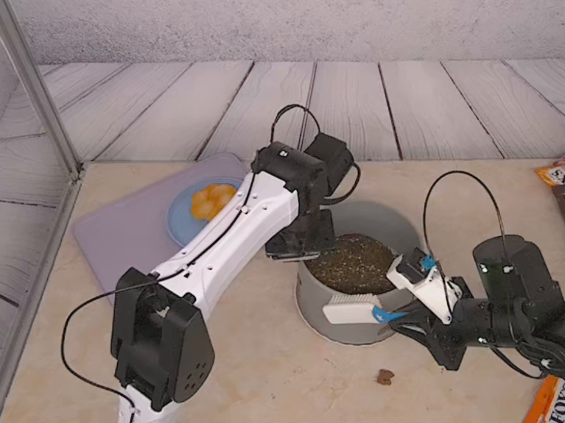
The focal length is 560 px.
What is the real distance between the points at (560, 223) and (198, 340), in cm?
84.2
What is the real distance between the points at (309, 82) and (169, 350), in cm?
71.3
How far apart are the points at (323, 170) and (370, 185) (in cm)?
56.7
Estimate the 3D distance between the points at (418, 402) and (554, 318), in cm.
37.1
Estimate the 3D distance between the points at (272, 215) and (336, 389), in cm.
42.6
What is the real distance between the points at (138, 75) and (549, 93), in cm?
82.8
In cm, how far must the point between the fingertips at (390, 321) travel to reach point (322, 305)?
11.4
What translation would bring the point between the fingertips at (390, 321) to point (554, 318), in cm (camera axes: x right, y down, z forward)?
14.7, -3.7, -16.2
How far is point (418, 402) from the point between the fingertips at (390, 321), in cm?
22.3
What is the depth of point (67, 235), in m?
1.113
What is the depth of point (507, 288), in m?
0.566
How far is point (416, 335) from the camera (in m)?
0.716
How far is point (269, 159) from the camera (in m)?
0.647
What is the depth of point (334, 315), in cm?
81.6
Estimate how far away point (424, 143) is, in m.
1.233
